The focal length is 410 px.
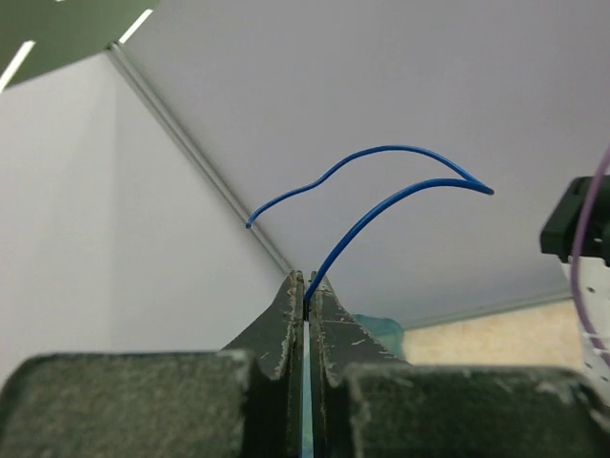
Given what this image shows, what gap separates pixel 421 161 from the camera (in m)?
0.845

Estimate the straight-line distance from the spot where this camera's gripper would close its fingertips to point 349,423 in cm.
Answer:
11.3

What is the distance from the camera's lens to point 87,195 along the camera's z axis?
2.580 ft

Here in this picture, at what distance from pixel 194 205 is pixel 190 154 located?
0.430ft

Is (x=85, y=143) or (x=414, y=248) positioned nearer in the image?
(x=85, y=143)

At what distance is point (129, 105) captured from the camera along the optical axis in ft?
3.021

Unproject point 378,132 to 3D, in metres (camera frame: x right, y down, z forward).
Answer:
(0.150, -0.197, 0.838)

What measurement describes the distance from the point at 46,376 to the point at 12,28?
9.222ft

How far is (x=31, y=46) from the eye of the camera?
2288 millimetres

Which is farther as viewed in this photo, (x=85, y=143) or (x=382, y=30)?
(x=85, y=143)

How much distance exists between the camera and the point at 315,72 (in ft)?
2.664

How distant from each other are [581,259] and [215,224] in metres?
0.785

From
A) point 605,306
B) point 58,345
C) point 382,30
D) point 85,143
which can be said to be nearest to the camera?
point 605,306

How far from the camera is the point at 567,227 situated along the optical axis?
423mm

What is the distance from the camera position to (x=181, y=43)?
2.861ft

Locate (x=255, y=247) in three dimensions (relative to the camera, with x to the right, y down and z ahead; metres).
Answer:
(-0.131, 0.050, 1.104)

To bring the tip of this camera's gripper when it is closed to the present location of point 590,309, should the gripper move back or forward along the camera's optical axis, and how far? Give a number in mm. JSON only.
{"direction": "forward", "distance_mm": 274}

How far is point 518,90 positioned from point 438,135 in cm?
15.5

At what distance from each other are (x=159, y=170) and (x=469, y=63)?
0.671m

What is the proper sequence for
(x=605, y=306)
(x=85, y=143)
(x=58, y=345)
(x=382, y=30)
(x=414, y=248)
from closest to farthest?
(x=605, y=306) → (x=58, y=345) → (x=382, y=30) → (x=85, y=143) → (x=414, y=248)

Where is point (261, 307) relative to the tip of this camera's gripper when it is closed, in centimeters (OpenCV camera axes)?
(-11.2, 18.1, 90.3)

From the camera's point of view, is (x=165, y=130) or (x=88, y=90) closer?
(x=88, y=90)

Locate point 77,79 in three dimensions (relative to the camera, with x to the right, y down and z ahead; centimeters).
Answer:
(-46.8, -30.7, 84.4)

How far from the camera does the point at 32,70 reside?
2.402 m

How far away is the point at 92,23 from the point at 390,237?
2341mm

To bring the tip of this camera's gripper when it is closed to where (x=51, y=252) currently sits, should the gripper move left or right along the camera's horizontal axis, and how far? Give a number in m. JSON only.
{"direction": "left", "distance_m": 0.437}

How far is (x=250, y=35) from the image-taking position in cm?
81.3
